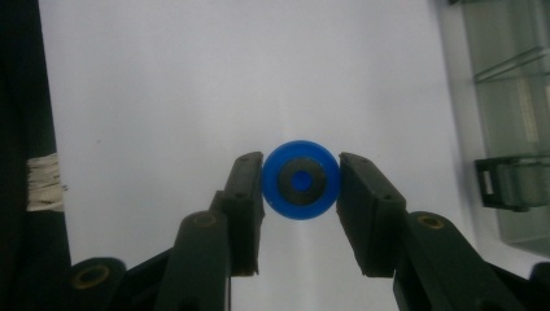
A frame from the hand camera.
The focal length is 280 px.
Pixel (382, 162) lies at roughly 6.1 in from the camera.
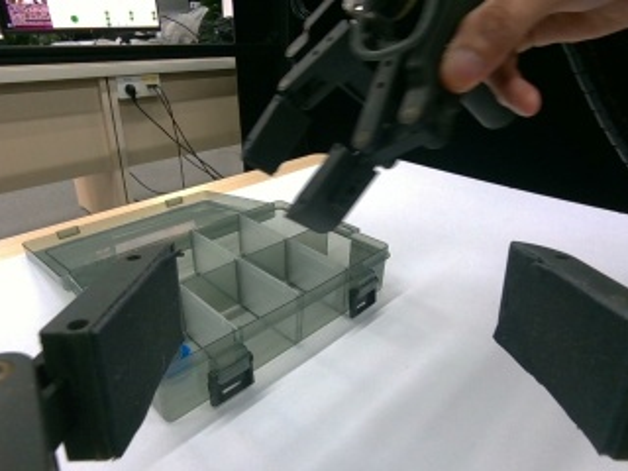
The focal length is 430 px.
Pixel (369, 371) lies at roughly 10.5 in from the camera.
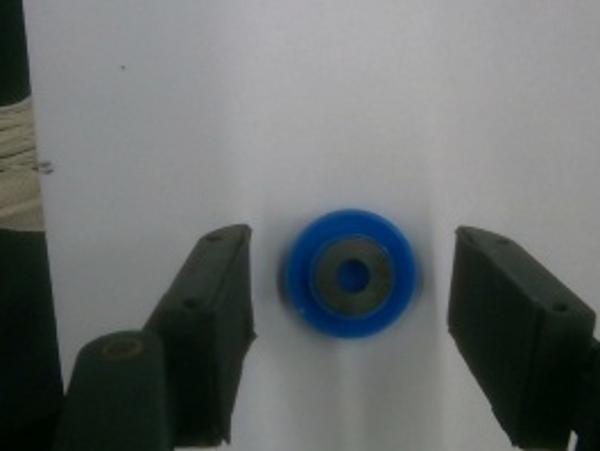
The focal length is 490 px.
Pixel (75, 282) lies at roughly 4.5 in from the camera.
